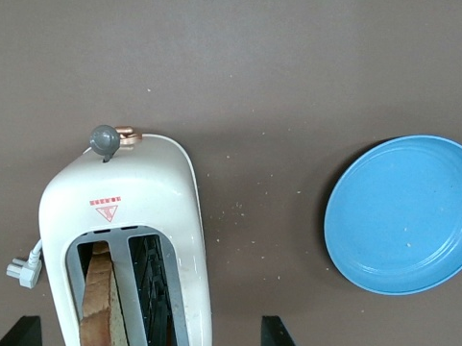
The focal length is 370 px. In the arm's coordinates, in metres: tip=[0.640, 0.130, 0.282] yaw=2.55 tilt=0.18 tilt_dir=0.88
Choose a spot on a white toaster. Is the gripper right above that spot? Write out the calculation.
White toaster: at (133, 202)
Spot straight below the gripper: (165, 219)
Error right in the image ≈ -0.024 m
Error up in the image ≈ 0.015 m
Image right, in the arm's axes = (cos(yaw), sin(yaw)) = (cos(2.55), sin(2.55)) = (-0.830, 0.558)
Image up, in the arm's axes = (-sin(yaw), cos(yaw)) = (-0.558, -0.830)
Move = error right × image right + error up × image up = -0.024 × (-0.830, 0.558) + 0.015 × (-0.558, -0.830) = (0.012, -0.026) m
Target = tip + move = (0.640, 0.130) + (0.012, -0.026) = (0.652, 0.104) m
Length of the move = √(0.012² + (-0.026)²) = 0.029 m
Lined up (within 0.02 m)? 0.029 ≥ 0.02, so no
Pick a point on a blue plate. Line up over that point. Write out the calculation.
Blue plate: at (401, 219)
Spot straight below the gripper: (165, 219)
Error right in the image ≈ 0.284 m
Error up in the image ≈ -0.067 m
Image right, in the arm's axes = (cos(yaw), sin(yaw)) = (cos(2.55), sin(2.55)) = (-0.830, 0.558)
Image up, in the arm's axes = (-sin(yaw), cos(yaw)) = (-0.558, -0.830)
Move = error right × image right + error up × image up = 0.284 × (-0.830, 0.558) + (-0.067) × (-0.558, -0.830) = (-0.198, 0.214) m
Target = tip + move = (0.640, 0.130) + (-0.198, 0.214) = (0.442, 0.344) m
Length of the move = √((-0.198)² + 0.214²) = 0.292 m
Already lined up (within 0.02 m)? 0.292 ≥ 0.02, so no
